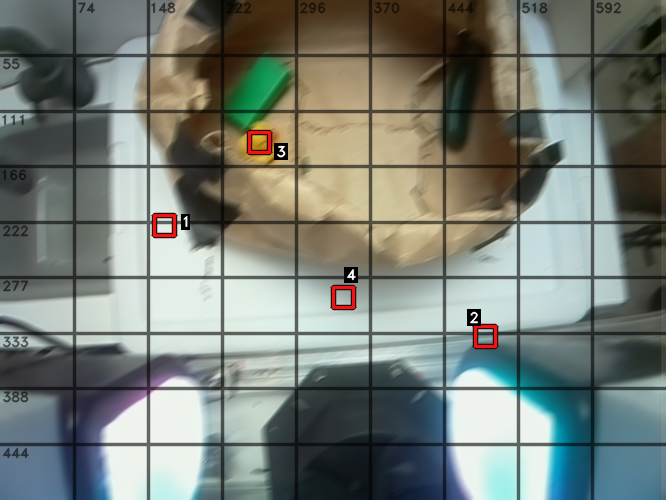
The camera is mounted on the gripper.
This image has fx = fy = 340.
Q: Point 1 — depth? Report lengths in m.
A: 0.285
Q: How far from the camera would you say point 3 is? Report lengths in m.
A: 0.267
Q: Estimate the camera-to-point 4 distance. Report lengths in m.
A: 0.277
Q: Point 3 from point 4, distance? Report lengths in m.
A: 0.139
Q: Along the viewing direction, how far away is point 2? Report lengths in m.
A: 0.276
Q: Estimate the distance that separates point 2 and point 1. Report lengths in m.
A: 0.280
